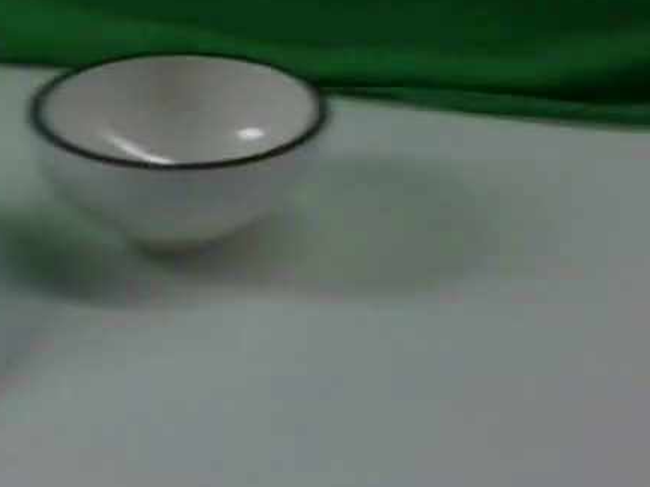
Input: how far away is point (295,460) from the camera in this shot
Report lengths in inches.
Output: Point (295,460) sits about 16.4 in away.
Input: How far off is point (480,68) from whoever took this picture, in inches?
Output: Roughly 26.6 in.
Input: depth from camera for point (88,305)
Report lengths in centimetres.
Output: About 49.1 cm from the camera.
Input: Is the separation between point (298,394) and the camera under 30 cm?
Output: no
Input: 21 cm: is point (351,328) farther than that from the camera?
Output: yes
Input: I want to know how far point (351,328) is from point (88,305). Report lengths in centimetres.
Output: Roughly 9.6 cm in a straight line.
